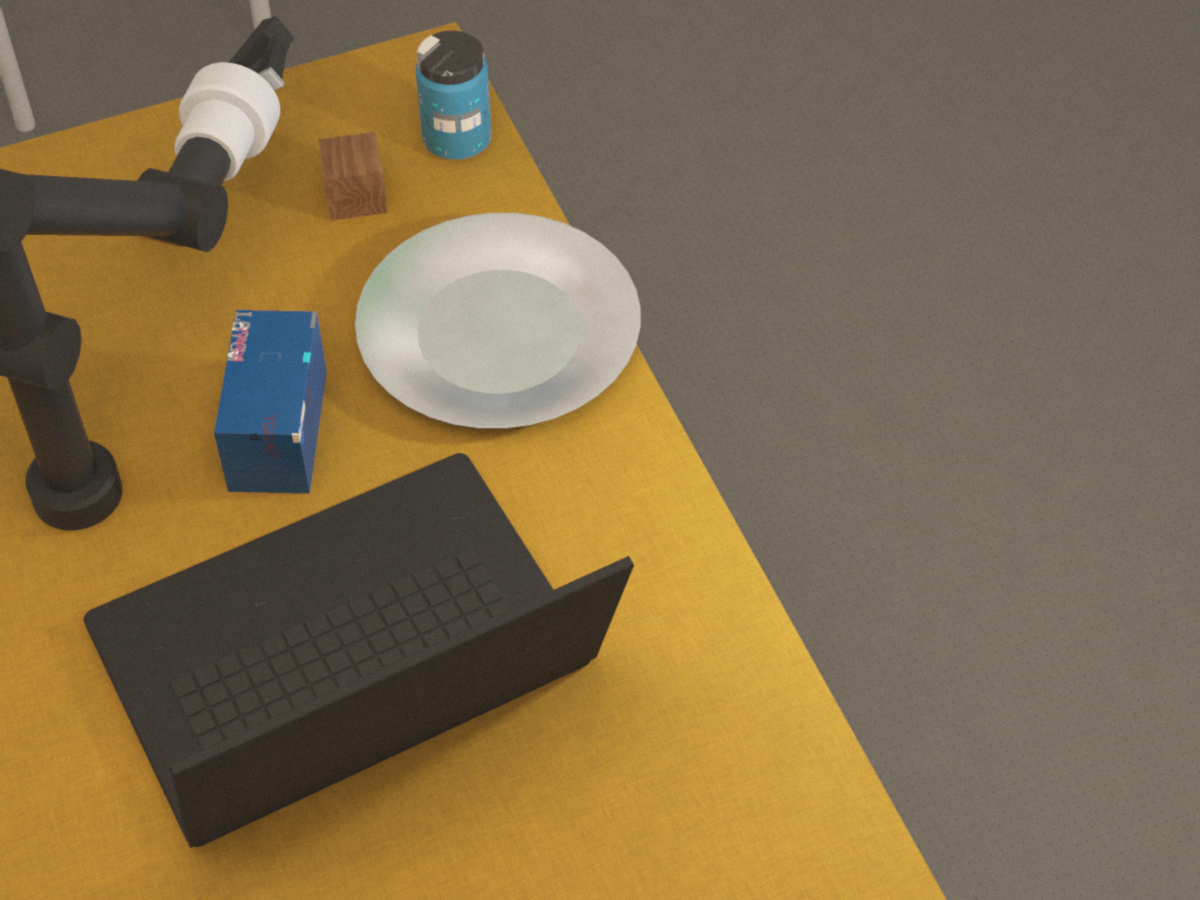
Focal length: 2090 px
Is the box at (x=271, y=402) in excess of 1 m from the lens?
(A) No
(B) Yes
B
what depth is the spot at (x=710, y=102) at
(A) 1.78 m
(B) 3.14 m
B
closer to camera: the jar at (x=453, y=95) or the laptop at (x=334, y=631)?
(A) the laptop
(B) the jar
A
